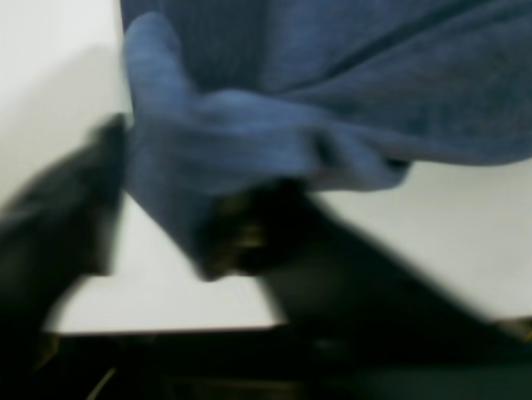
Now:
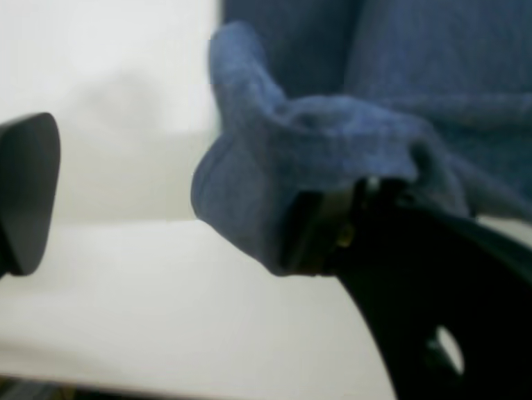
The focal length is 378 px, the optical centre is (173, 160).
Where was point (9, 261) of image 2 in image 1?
on the gripper
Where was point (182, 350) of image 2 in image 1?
[122, 288]
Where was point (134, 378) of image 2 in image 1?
[79, 324]
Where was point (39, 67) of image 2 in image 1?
out of view
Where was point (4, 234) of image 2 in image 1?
on the gripper
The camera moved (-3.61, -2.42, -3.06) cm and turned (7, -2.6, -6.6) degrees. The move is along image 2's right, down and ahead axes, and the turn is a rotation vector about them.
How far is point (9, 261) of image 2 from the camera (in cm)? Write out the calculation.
Same point in image 1: it moves with the camera, so can't triangulate
Estimated depth ≈ 8.7 cm
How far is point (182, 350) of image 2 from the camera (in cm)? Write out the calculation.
Same point in image 1: (122, 288)
Lens distortion: small
Without the rotation = (122, 288) rotated by (-7, 2.6, 6.6) degrees = (120, 335)
Parallax in x = 120 - 182 = -62 px
Pixels from centre = 120 - 173 = -53 px
Depth = (focal length * move right - pixels from centre * move ahead) / parallax = (378 * (-3.61) - (-53) * (-3.06)) / (-62) = (-1364.58 - 162.18) / (-62) = -1526.76 / (-62) = 24.6 cm
